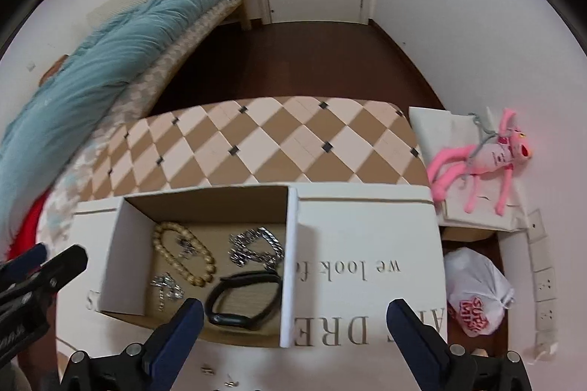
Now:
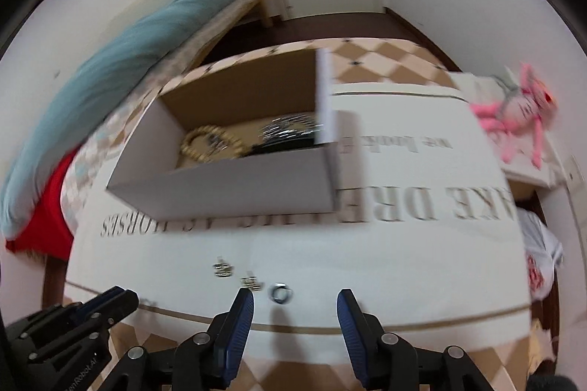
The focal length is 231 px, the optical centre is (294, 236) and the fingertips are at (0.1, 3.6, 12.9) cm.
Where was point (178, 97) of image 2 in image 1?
[146, 200]
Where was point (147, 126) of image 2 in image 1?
[121, 236]
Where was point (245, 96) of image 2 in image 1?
[214, 210]
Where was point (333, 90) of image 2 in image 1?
[301, 193]
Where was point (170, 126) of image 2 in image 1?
[140, 225]
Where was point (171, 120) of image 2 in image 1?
[142, 218]
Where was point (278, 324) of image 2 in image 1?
out of view
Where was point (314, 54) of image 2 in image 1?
[285, 192]
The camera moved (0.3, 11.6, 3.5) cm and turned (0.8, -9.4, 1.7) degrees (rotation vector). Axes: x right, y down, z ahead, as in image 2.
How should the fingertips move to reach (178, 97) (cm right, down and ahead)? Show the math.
In image 1: (146, 200)
Lens distortion: too large to triangulate
Depth ≈ 18.4 cm
Right of the camera ≈ -12.1 cm
Down from the camera ≈ -14.4 cm
Offset = (right, down, depth) - fingertips = (-12.1, -14.4, 18.4) - (0.1, 3.6, 12.9) = (-12.2, -18.0, 5.5) cm
If I closed now, would that point be between the fingertips? no
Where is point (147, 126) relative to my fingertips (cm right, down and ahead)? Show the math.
In image 1: (121, 236)
Lens distortion: too large to triangulate
Depth ≈ 17.5 cm
Right of the camera ≈ -14.6 cm
Down from the camera ≈ -11.0 cm
Offset = (right, down, depth) - fingertips = (-14.6, -11.0, 17.5) - (0.1, 3.6, 12.9) = (-14.7, -14.6, 4.6) cm
If I closed now, would that point be between the fingertips? no
